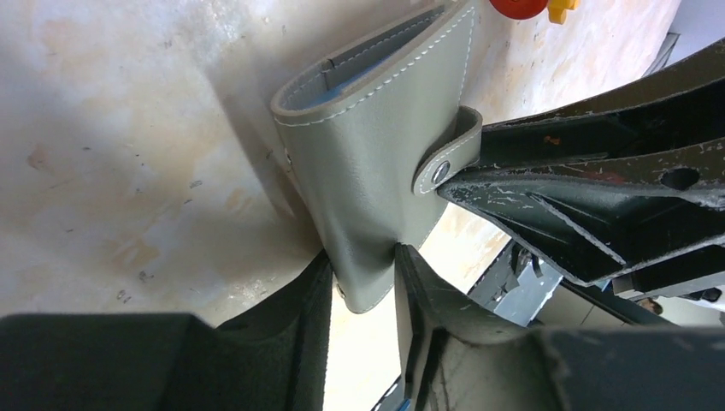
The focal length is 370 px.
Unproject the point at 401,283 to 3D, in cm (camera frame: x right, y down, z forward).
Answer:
(1.1, 2.6, 12.3)

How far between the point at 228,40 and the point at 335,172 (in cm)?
4.0

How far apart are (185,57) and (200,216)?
4.1cm

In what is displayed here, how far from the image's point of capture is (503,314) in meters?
0.516

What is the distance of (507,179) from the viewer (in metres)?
0.141

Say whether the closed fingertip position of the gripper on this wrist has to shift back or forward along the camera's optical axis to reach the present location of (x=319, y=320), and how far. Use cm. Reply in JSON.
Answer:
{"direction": "back", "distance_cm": 5.2}

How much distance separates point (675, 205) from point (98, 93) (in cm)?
17.5

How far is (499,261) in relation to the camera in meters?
0.376

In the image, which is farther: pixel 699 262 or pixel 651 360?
pixel 699 262

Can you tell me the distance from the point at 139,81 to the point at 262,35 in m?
0.030

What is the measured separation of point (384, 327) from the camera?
0.778ft

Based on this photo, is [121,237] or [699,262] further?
[699,262]

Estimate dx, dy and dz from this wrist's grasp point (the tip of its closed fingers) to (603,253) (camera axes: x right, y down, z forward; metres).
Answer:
(0.099, 0.001, 0.006)

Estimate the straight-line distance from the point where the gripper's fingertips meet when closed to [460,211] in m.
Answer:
0.107

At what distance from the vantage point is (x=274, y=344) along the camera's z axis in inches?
2.08

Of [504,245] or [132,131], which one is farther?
[504,245]

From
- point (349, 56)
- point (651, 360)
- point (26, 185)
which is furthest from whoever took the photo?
point (349, 56)

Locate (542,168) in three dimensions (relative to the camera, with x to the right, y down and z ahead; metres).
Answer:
(0.066, -0.014, 0.139)

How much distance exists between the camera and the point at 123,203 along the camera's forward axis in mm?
84

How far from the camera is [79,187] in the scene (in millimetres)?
77

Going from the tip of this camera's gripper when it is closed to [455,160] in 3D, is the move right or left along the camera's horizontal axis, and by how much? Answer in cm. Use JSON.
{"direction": "right", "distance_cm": 3.4}

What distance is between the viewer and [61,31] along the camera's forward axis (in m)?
0.063

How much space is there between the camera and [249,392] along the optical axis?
0.166ft

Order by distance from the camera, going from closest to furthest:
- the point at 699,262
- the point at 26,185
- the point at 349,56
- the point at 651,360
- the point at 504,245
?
the point at 651,360
the point at 26,185
the point at 349,56
the point at 699,262
the point at 504,245

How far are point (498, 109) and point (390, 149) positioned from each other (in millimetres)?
127

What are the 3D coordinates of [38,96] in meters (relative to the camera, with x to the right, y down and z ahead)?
(-0.059, -0.019, 0.065)

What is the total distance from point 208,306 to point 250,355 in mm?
83
